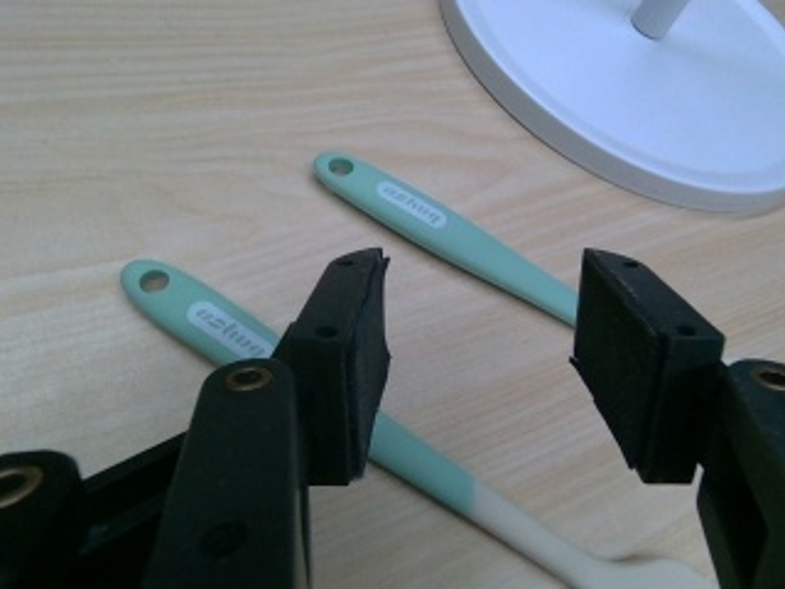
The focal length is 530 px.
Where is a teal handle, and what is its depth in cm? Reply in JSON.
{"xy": [425, 222], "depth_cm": 17.0}
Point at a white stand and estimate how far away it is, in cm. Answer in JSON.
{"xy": [678, 104], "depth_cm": 23.9}
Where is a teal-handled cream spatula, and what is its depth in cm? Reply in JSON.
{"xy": [195, 312], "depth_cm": 13.6}
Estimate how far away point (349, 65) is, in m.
0.20
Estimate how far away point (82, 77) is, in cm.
16.7
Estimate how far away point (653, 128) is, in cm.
22.5
